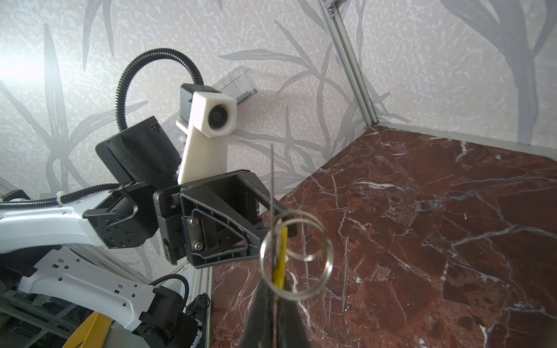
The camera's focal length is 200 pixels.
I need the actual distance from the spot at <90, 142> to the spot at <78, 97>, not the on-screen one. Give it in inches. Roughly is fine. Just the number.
5

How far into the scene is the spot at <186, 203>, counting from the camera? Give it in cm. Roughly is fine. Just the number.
16

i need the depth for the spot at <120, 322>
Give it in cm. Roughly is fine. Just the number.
36

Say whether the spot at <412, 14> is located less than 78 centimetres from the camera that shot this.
yes

